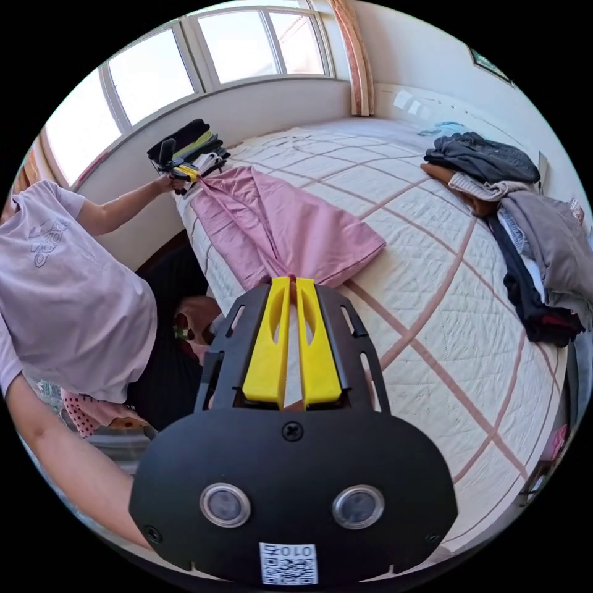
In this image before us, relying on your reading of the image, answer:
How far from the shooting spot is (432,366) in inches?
6.38

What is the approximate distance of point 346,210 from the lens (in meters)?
0.320

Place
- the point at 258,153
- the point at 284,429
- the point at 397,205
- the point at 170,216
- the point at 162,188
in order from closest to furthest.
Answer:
the point at 284,429
the point at 397,205
the point at 162,188
the point at 258,153
the point at 170,216

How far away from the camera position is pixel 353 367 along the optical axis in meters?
0.069

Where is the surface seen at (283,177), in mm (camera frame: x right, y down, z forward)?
(-41, -379, 448)

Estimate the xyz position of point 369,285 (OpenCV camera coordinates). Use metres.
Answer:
(0.101, -0.023, 0.230)

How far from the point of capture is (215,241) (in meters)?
0.346

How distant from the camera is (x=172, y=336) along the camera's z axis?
418 mm

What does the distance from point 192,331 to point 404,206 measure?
2.373 feet

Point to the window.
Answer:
[185,55]

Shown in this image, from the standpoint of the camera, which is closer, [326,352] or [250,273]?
[326,352]

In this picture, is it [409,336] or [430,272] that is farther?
[430,272]

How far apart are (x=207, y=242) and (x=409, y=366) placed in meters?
0.466

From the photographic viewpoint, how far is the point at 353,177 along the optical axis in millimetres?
400

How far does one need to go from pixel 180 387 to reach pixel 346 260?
40.5 cm

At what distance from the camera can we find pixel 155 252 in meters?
1.341

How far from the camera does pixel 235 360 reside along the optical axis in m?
0.070

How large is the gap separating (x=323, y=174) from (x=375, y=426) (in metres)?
0.566
